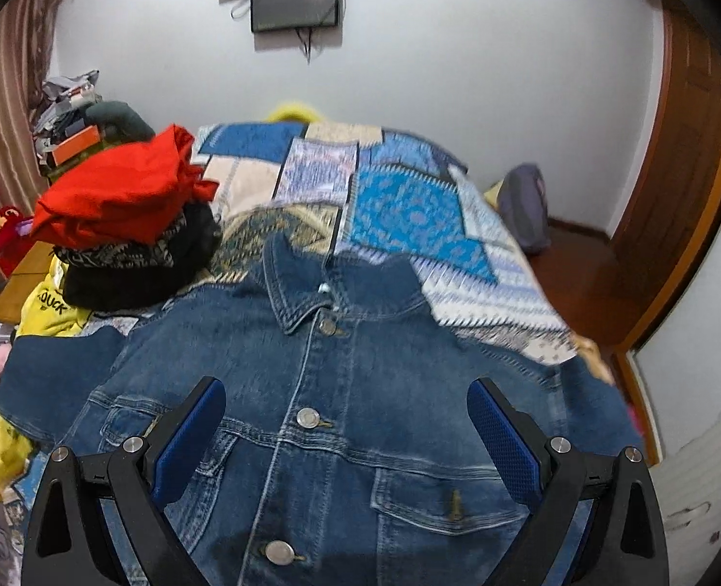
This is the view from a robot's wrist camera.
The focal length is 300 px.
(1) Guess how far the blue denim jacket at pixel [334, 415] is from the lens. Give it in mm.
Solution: Maybe 208mm.
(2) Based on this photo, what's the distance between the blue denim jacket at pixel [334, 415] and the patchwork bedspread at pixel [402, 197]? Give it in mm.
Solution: About 433mm.
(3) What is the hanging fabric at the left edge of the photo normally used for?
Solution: Covering a window
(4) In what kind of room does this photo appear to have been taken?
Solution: A bedroom
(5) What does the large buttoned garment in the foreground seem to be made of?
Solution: It seems to be made of blue denim.
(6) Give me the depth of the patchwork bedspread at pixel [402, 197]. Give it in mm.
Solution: 533mm or so.
